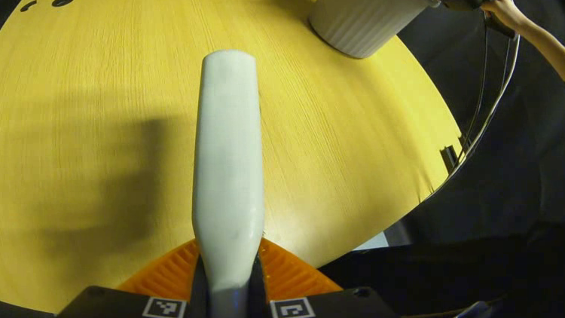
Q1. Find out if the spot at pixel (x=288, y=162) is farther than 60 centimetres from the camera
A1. no

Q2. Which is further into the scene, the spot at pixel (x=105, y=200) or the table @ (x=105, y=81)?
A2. table @ (x=105, y=81)

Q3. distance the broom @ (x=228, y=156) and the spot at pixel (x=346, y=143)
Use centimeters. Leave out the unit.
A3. 28.9

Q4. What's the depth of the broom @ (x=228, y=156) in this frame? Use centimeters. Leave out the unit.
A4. 11.7

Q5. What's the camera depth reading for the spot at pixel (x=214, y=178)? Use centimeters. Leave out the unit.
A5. 11.3

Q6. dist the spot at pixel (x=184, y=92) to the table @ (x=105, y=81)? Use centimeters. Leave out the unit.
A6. 11.7

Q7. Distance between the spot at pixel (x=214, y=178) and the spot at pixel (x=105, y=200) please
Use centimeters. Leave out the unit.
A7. 18.8

